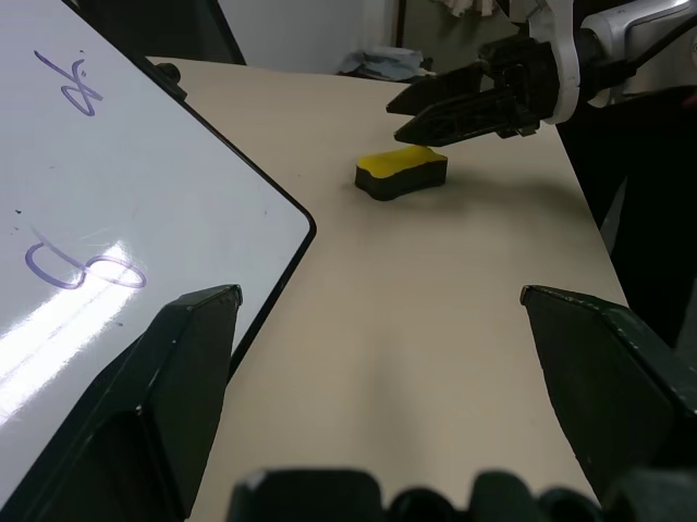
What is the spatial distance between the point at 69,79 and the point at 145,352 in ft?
0.615

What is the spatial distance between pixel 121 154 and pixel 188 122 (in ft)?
0.180

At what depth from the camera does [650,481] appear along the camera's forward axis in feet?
0.169

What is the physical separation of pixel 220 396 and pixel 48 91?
0.174 meters

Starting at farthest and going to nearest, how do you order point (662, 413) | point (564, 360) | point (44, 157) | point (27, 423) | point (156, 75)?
point (156, 75) > point (44, 157) > point (27, 423) > point (564, 360) > point (662, 413)

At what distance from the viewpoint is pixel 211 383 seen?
3.23 inches

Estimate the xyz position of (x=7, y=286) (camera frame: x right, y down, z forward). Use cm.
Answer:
(-11.3, 0.8, 13.9)

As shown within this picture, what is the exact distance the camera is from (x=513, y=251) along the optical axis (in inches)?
11.18

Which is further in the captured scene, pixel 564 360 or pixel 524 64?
pixel 524 64

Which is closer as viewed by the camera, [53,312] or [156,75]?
[53,312]

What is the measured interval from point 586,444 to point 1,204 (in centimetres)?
18.9

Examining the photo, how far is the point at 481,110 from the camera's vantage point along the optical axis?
286 mm

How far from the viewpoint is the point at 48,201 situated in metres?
0.162

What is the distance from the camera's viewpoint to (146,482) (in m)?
0.063

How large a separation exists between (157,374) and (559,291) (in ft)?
0.266

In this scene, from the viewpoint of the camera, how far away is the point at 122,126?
8.04 inches

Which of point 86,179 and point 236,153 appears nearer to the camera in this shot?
point 86,179

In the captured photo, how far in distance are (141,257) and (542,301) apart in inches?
6.15

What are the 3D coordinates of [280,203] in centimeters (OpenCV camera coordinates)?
(-4.3, -3.7, 27.0)

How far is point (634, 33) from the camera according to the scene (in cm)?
27.3

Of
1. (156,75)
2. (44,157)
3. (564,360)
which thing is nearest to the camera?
(564,360)

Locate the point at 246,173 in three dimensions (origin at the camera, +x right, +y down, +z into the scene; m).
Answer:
(-0.062, -0.054, 0.259)

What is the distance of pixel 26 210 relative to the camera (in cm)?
15.5
